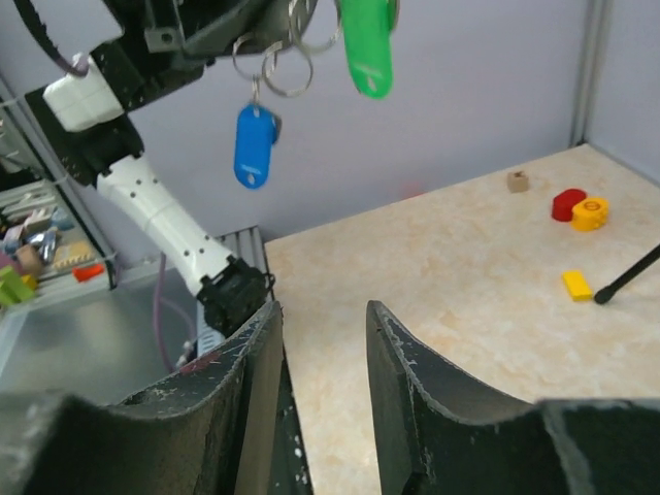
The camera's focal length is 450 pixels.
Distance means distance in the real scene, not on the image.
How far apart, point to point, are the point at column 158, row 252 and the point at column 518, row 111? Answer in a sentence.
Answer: They're about 79.0 cm apart.
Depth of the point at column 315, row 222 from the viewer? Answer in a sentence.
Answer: The depth is 95.8 cm.
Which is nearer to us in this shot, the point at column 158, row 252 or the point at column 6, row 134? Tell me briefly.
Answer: The point at column 6, row 134.
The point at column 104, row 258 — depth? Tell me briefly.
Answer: 87.0 cm, roughly.
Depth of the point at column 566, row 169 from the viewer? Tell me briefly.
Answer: Close to 86.8 cm.
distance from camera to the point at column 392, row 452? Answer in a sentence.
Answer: The camera is 8.7 cm from the point at column 392, row 452.
